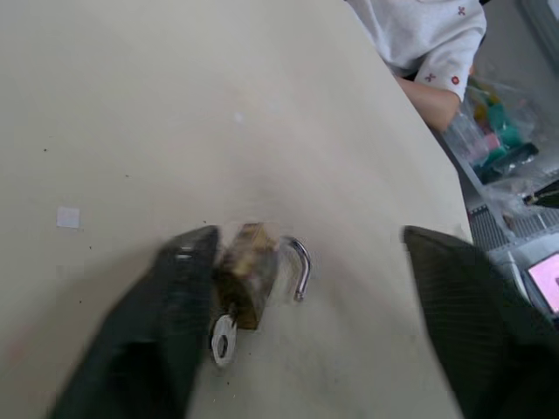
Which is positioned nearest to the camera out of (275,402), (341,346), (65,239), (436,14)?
(65,239)

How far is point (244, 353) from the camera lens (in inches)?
3.94

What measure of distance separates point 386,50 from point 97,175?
0.83 metres

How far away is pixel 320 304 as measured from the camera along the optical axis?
13.7 centimetres

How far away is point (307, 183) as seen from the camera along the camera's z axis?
0.17 m

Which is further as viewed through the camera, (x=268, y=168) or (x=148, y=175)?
(x=268, y=168)

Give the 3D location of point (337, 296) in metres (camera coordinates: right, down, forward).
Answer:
(0.025, 0.036, 0.147)

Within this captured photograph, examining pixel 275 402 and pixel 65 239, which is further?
pixel 275 402

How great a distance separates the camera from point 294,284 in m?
0.13

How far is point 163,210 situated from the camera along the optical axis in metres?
0.10

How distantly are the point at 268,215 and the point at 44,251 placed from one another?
80 millimetres

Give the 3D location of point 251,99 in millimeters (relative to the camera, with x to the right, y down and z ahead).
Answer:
(-14, -57, 175)

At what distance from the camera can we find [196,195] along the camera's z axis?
116 mm

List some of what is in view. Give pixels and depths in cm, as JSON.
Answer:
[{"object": "brass padlock", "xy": [249, 274], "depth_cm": 10.3}]

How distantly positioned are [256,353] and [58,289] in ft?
0.19

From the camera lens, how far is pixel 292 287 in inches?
5.15

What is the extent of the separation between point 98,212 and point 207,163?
0.05 metres

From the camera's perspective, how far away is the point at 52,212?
0.08m
